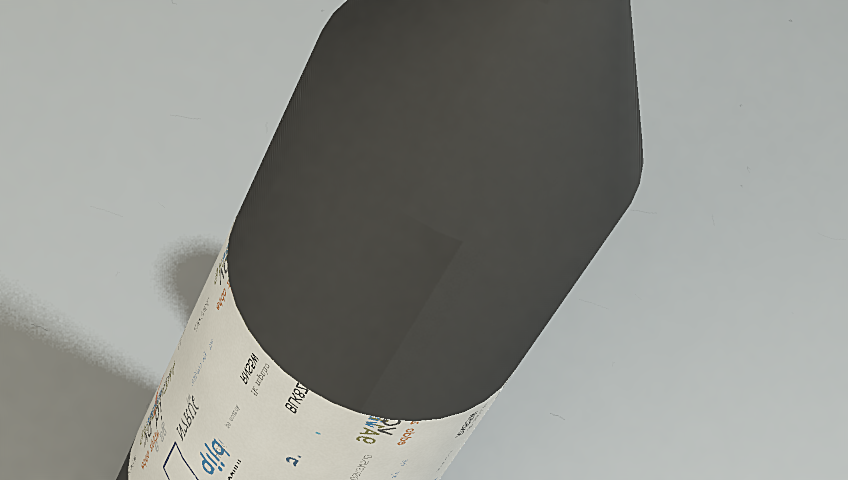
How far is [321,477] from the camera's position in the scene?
0.553 meters

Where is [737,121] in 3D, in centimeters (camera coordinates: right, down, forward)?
(13.8, -5.2, 88.7)

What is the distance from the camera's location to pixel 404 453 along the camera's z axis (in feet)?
1.794

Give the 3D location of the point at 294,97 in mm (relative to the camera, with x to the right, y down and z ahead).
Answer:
(-32, -36, 502)

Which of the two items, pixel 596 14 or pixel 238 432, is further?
pixel 238 432

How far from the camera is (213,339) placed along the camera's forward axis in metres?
0.551

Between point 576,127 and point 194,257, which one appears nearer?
point 576,127

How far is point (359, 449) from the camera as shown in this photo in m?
0.541

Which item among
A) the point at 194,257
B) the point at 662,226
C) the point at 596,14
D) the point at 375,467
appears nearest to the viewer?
the point at 596,14

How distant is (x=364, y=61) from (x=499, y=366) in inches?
3.83

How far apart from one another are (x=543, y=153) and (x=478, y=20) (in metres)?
0.035

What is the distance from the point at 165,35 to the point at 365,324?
32.7 centimetres

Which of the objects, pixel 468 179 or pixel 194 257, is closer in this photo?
pixel 468 179

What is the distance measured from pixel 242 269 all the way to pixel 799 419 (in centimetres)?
33.5

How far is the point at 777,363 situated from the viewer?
2.652ft

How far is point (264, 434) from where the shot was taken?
54.8 cm

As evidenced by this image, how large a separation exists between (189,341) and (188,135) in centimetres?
21.3

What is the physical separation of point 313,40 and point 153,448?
270mm

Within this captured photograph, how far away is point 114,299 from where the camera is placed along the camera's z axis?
28.14 inches

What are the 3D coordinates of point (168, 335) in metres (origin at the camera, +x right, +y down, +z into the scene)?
(-0.091, 0.034, 0.714)

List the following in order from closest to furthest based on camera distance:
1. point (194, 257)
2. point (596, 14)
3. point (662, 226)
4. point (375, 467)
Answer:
point (596, 14) → point (375, 467) → point (194, 257) → point (662, 226)

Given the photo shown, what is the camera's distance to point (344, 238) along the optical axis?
19.15 inches

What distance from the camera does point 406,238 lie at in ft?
1.560
